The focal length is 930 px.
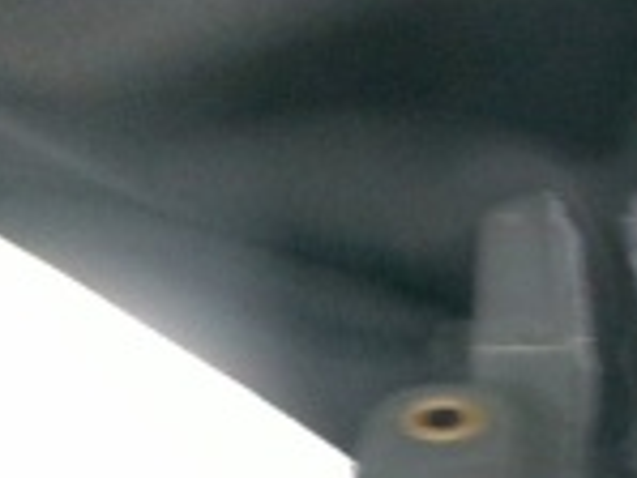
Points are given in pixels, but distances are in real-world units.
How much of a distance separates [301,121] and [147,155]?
0.64 inches

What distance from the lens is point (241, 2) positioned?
0.327ft

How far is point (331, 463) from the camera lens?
9.3 cm

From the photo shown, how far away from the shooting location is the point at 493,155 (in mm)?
99

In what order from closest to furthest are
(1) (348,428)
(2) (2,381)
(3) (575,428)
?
(3) (575,428) → (1) (348,428) → (2) (2,381)

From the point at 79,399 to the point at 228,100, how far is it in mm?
43

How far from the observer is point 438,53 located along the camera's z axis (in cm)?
9.9

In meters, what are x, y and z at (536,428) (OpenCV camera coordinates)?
(0.017, 0.015, 0.070)

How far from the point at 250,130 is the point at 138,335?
0.024m

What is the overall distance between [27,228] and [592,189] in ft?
0.201

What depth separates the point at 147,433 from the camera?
115 millimetres

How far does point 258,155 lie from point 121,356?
0.082 feet

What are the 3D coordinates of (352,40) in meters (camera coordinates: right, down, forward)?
(0.004, -0.021, 0.099)

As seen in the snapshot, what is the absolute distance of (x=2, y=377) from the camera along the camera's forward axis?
0.123 meters

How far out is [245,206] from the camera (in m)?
0.100

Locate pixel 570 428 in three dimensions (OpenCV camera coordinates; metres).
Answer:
(0.019, 0.015, 0.070)

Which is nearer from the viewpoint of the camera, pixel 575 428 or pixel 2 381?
pixel 575 428

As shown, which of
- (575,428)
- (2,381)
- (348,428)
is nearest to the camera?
(575,428)

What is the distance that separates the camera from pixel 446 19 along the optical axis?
9.8cm

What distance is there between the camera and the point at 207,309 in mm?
100

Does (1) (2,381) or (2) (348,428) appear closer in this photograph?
(2) (348,428)
